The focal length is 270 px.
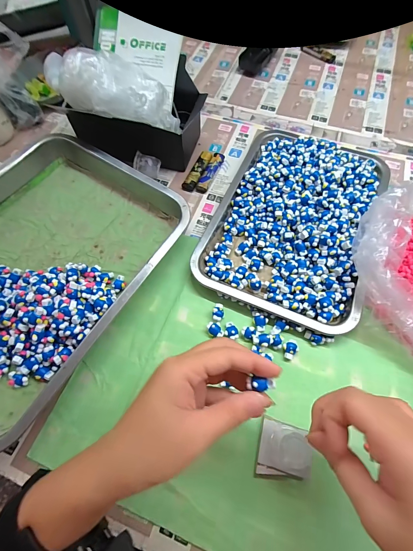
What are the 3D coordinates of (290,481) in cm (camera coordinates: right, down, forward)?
(8.0, 19.6, 25.9)

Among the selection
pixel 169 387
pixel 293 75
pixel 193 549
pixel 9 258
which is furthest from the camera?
pixel 293 75

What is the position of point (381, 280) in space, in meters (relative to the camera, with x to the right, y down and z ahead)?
(0.185, 0.005, 0.290)

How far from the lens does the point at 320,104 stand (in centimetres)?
52.1

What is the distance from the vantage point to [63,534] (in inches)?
6.91

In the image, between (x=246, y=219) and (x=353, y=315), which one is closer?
(x=353, y=315)

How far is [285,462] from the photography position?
25.8 cm

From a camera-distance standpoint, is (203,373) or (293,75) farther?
(293,75)

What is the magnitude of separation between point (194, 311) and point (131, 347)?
0.279 ft

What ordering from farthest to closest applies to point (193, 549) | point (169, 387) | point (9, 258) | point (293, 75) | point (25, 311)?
point (293, 75) → point (9, 258) → point (25, 311) → point (193, 549) → point (169, 387)

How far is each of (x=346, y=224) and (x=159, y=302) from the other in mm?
255

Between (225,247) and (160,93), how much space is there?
0.763 ft

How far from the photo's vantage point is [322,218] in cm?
36.6

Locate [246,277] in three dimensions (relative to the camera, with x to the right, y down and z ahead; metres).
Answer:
(0.051, 0.002, 0.345)

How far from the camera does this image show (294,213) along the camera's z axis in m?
0.38

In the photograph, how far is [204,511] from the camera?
25.0cm

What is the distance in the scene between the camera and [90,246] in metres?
0.38

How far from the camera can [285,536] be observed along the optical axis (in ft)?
0.79

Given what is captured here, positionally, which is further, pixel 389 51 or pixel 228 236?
pixel 389 51

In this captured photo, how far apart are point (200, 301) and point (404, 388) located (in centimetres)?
24.5

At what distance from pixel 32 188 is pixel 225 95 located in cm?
39.2

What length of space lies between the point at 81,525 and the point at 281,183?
408 millimetres

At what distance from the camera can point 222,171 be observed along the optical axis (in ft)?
1.47
